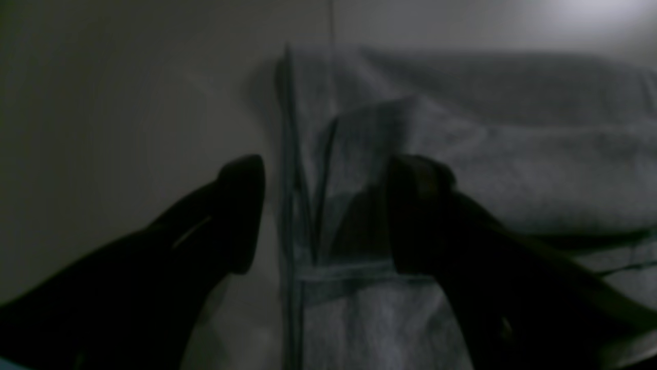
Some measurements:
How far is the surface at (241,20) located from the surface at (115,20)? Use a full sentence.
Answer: The surface at (241,20) and the surface at (115,20) are 64 millimeters apart.
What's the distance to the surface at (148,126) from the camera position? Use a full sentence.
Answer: The estimated depth of the surface at (148,126) from the camera is 143 millimeters.
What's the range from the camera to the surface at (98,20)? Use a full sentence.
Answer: The range from the camera to the surface at (98,20) is 147 millimeters.
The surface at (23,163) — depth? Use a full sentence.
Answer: From the viewpoint of this photo, the surface at (23,163) is 136 millimeters away.
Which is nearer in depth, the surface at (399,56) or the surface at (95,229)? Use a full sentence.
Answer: In the depth comparison of the surface at (399,56) and the surface at (95,229), the closer one is the surface at (95,229).
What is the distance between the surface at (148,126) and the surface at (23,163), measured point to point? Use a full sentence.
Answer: The 3D distance between the surface at (148,126) and the surface at (23,163) comes to 61 millimeters.
